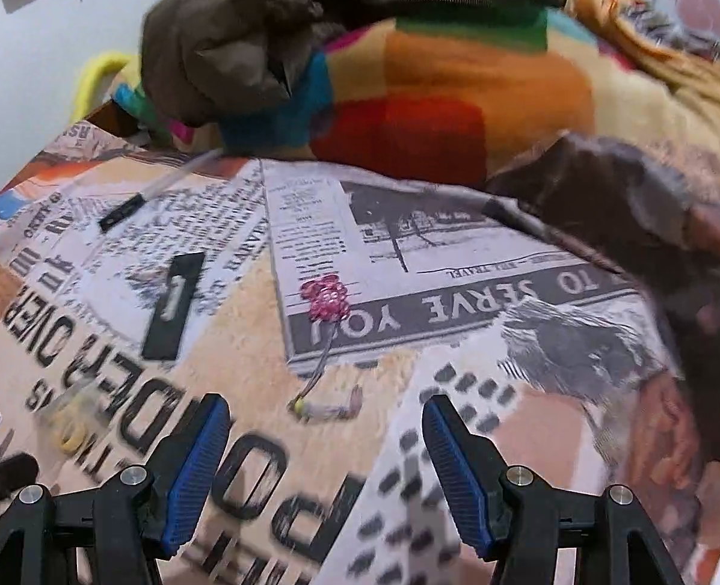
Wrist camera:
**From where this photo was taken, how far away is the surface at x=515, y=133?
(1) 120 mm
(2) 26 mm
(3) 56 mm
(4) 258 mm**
4

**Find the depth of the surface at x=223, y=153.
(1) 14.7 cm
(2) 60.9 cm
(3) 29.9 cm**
3

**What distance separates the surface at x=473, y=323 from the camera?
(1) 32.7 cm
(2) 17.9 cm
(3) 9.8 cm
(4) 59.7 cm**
2

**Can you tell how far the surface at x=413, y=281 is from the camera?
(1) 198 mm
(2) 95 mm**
1

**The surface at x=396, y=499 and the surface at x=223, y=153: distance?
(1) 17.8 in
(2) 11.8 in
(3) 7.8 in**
2

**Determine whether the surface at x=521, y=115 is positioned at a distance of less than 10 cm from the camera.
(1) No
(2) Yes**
1

